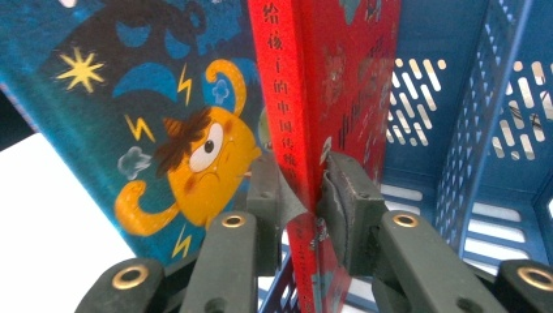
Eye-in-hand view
Operator: Does the red book at pixel x=307, y=98 lie beyond 5.1 cm of the camera? (Y/N)
Robot: Y
Operator: Can you measure the surface at x=505, y=243 to the red book at pixel x=307, y=98? [centimetres]
Robot: 25.8 cm
Operator: Would the surface at x=188, y=14 be farther from the viewpoint than the surface at x=44, y=59? (Y/N)
Robot: Y
Operator: Give the depth of the surface at x=198, y=243 relative to the camera. [centimetres]
Robot: 19.0 cm
Operator: Roughly how far is the surface at x=198, y=243 from the surface at x=404, y=108 in the actual scene? [centimetres]
Robot: 21.2 cm
Operator: Is the surface at x=505, y=243 located more distant from the camera compared to the surface at x=485, y=121? (Y/N)
Robot: Y
Operator: Is the distance from the camera to the surface at x=39, y=76 smaller than the distance from the camera to the surface at x=404, y=108? (Y/N)
Robot: Y
Operator: How far is the surface at x=44, y=59 away from the surface at x=188, y=14? [centimetres]
Robot: 7.5 cm
